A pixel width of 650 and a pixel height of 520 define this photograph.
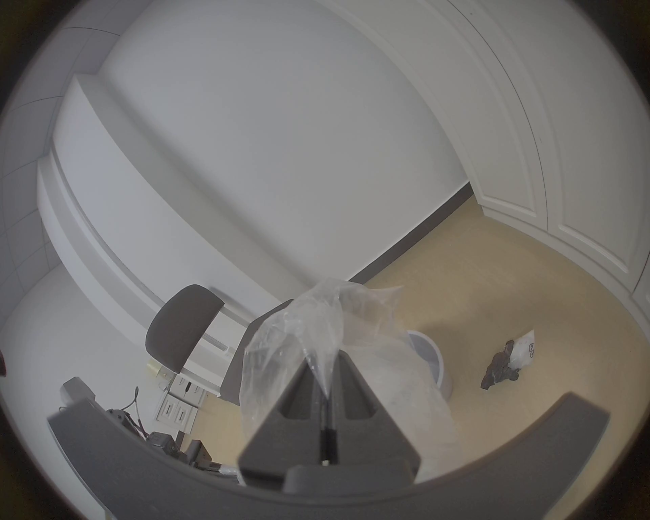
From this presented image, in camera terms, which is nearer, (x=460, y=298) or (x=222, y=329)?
(x=460, y=298)

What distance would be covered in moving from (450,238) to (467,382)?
2.297 ft

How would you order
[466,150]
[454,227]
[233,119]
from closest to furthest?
[466,150] → [233,119] → [454,227]

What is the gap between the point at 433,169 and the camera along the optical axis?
31.10 inches

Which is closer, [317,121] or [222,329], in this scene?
[317,121]

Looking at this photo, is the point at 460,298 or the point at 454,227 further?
the point at 454,227

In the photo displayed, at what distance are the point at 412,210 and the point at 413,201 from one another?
0.171 ft

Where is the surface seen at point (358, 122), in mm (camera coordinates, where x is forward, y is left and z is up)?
(686, -156, 653)

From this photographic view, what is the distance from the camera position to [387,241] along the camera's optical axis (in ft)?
3.237

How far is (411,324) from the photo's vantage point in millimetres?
681

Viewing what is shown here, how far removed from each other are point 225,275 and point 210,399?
189.5 cm

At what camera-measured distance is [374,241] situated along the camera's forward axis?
0.983 meters

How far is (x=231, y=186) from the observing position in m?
0.807

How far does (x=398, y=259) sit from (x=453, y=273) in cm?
37.2

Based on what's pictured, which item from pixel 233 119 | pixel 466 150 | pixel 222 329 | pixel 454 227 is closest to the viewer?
pixel 466 150

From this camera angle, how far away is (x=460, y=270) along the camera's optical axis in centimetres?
65.7

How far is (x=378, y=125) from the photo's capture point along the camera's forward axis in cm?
69.3

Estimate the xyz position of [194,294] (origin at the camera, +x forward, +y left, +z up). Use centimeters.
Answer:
(67.6, 59.3, -15.5)

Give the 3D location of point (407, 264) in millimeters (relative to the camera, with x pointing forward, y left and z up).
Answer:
(941, -472, -20)

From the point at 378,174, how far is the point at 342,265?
0.553m

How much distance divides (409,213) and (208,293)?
3.694 ft

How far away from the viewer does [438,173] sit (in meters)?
0.799

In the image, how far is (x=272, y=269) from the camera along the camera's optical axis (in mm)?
923
